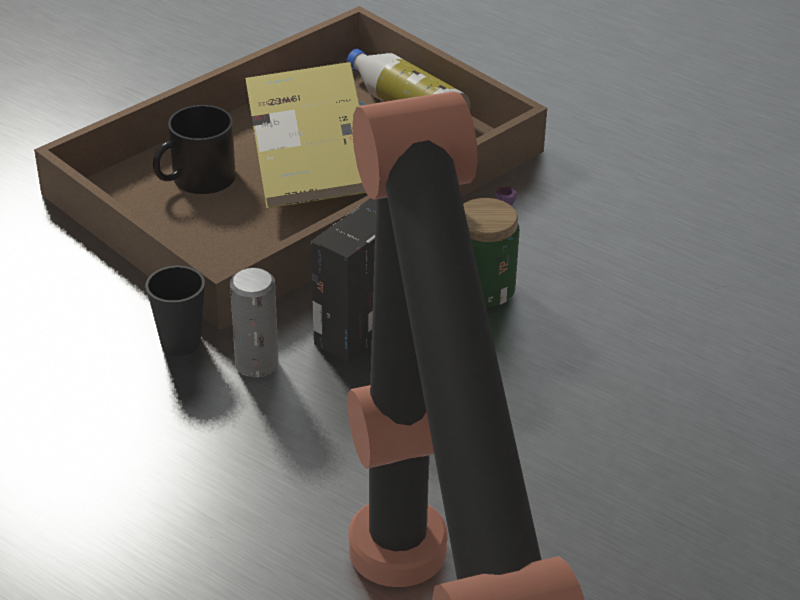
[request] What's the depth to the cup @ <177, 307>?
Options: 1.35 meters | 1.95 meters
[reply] 1.95 meters
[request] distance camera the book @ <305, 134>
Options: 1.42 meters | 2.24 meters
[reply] 2.24 meters
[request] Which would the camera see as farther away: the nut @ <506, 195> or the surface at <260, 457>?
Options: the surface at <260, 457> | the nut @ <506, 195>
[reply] the nut @ <506, 195>
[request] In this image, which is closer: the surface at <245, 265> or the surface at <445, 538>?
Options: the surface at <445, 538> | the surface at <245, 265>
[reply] the surface at <445, 538>
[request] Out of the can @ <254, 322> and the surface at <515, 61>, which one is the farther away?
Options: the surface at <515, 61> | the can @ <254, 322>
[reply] the surface at <515, 61>
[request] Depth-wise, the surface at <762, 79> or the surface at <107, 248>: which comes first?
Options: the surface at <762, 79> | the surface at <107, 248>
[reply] the surface at <107, 248>
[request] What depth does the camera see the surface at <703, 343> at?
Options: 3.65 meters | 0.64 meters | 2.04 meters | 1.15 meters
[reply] 2.04 meters
